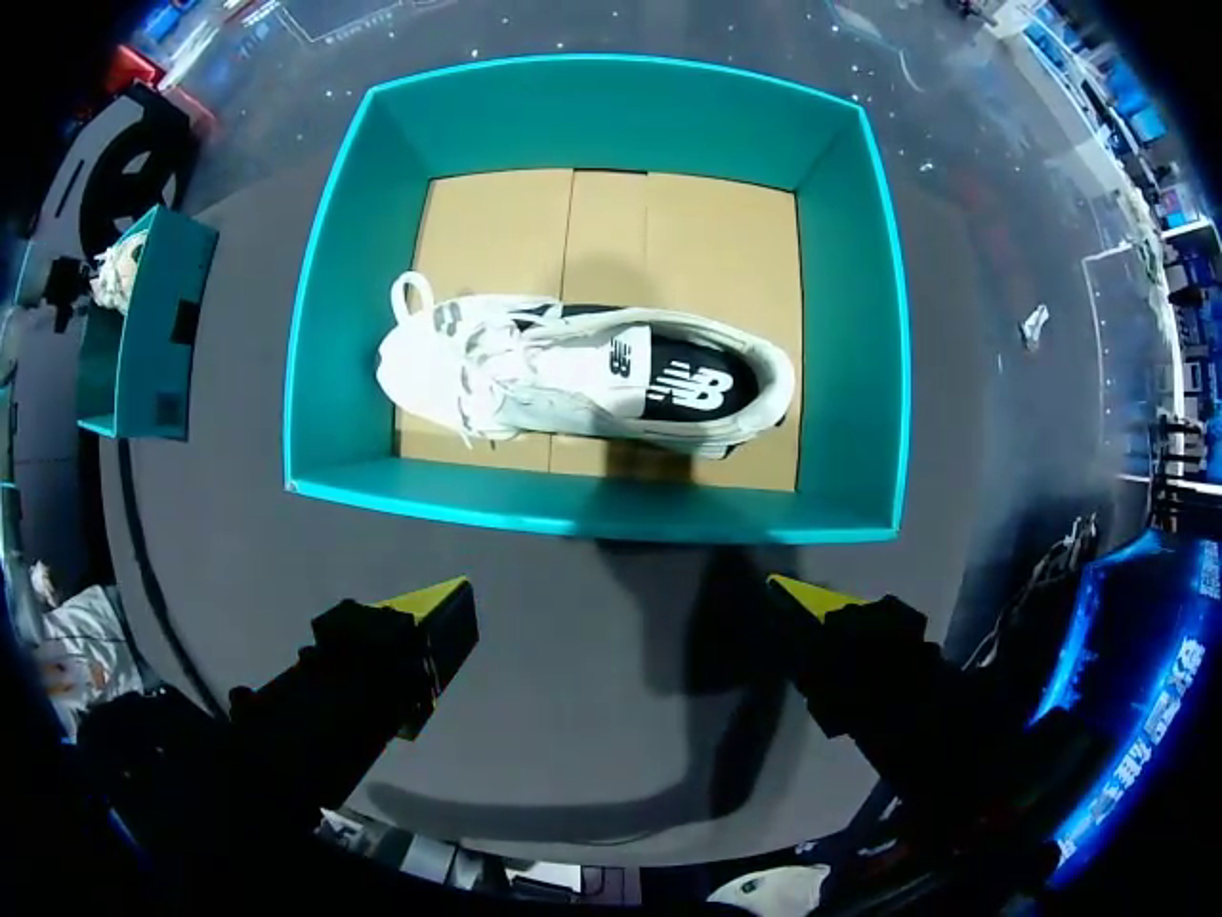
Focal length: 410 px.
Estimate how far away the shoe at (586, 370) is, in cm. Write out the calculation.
Physical size ≈ 7.5 cm
Opposite edges: (577, 435), (596, 307)
Apparent size = √((596 - 577)² + (435 - 307)²) = 129 px
Depth = focal length × physical size / apparent size = 410 × 7.5 / 129 = 23.8 cm
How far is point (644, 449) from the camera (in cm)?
32.3
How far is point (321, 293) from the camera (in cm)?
19.8
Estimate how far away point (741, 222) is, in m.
0.316
